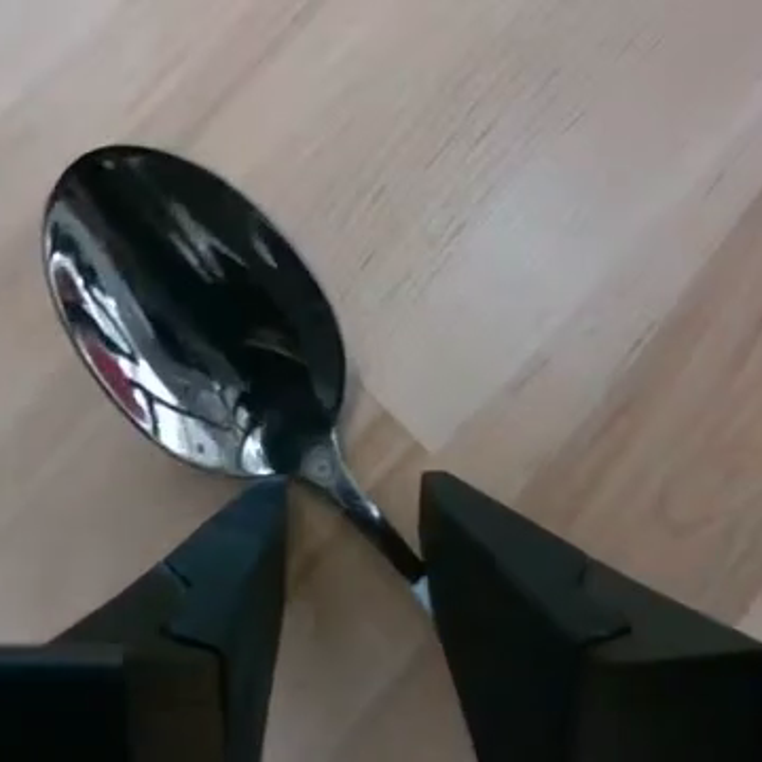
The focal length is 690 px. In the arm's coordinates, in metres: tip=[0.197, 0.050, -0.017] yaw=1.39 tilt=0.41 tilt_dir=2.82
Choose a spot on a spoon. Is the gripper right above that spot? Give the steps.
Spoon: pixel (195, 314)
Going straight down, the gripper lands at: (360, 506)
Offset right in the image: about -0.024 m
Offset up in the image: about 0.028 m
Image right, in the arm's axes = (cos(yaw), sin(yaw)) = (cos(1.39), sin(1.39)) = (0.180, 0.984)
Image up, in the arm's axes = (-sin(yaw), cos(yaw)) = (-0.984, 0.180)
Move = offset right * image right + offset up * image up = -0.024 * (0.180, 0.984) + 0.028 * (-0.984, 0.180) = (-0.032, -0.019) m
Target = tip + move = (0.197, 0.050) + (-0.032, -0.019) = (0.165, 0.031) m
Distance to move = sqrt((-0.032)^2 + (-0.019)^2) = 0.037 m
Lined up (within 0.02 m)? 0.037 >= 0.02, so no
